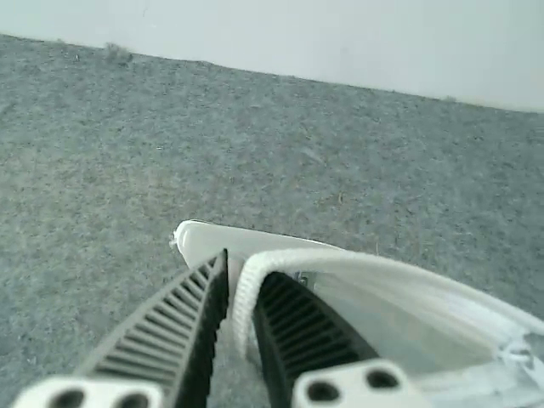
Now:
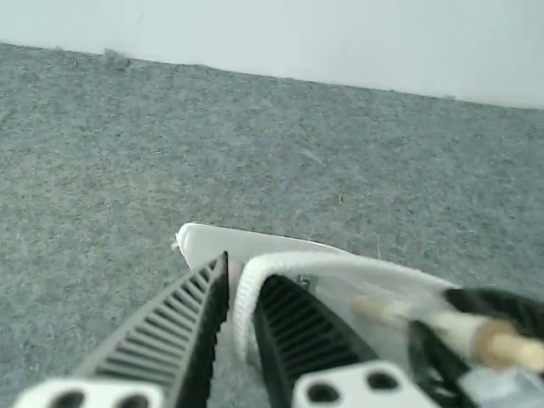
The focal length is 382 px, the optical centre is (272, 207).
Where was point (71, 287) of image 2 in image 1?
[70, 281]
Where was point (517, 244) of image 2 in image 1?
[514, 247]
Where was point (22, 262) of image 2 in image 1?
[21, 255]
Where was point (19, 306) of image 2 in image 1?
[17, 298]
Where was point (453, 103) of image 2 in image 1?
[454, 105]
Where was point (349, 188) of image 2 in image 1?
[349, 188]
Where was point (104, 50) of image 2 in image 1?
[106, 44]
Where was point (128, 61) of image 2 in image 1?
[130, 56]
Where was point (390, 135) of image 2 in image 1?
[391, 136]
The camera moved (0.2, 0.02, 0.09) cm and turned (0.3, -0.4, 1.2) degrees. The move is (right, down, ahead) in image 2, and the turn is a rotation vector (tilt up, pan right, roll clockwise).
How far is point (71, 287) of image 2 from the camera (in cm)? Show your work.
In image 1: (70, 281)
Lens distortion: small
Without the rotation = (70, 281) rotated by (-0.3, 0.4, -1.2) degrees = (75, 287)
Parallax in x = 75 - 71 = 4 px, too small to triangulate
Estimated depth ≈ 27.3 cm
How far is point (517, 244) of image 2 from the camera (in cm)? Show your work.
In image 1: (514, 247)
Lens distortion: small
Without the rotation = (514, 247) rotated by (-0.3, 0.4, -1.2) degrees = (519, 244)
Parallax in x = 519 - 517 = 2 px, too small to triangulate
Estimated depth ≈ 30.7 cm
